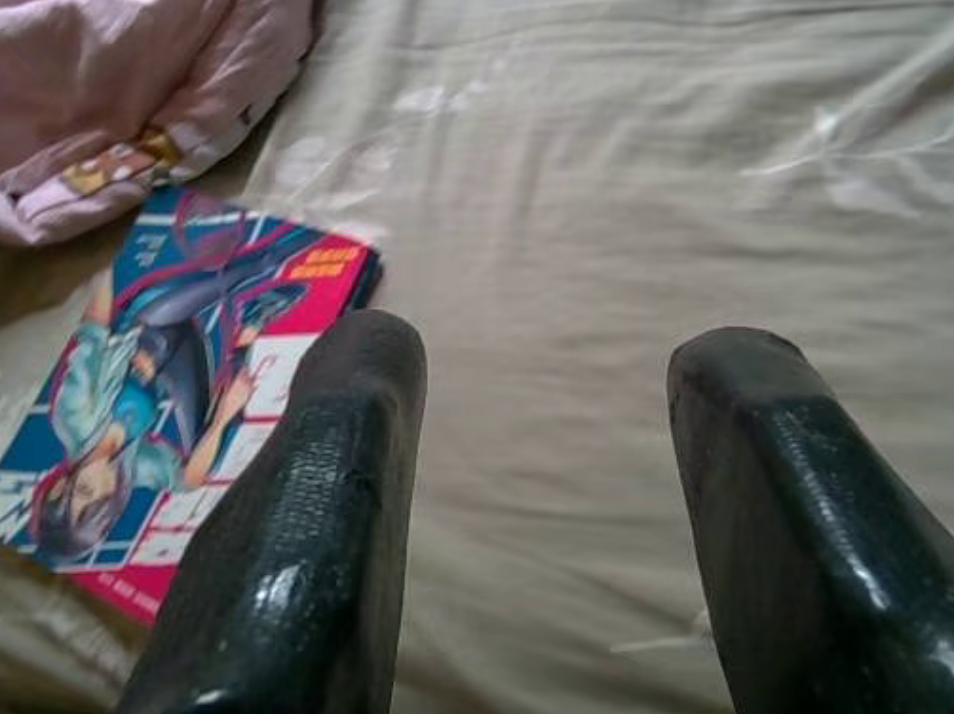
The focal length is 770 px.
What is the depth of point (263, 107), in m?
0.443
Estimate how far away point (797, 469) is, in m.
0.066
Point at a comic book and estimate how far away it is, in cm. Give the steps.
Position in the image: (168, 405)
Edges: (61, 572), (277, 217)
Span in the image = √((277 − 61)² + (572 − 217)²) = 416 px
Real span ≈ 20.4 cm
Depth = focal length × real span ÷ span in the image = 770 × 20.4 ÷ 416 = 37.8 cm
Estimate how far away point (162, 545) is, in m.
0.359
